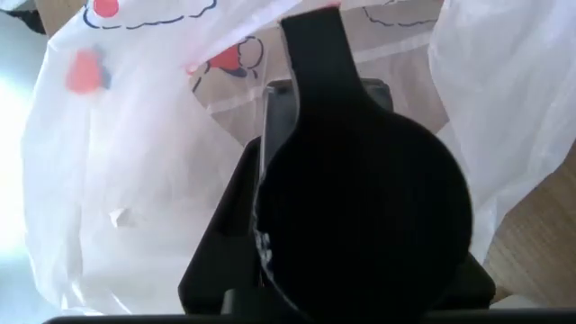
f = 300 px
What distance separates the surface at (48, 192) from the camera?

About 161 mm from the camera.

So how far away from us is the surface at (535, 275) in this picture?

Maybe 167 mm.

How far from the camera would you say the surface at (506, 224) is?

The surface at (506, 224) sits about 179 mm away.

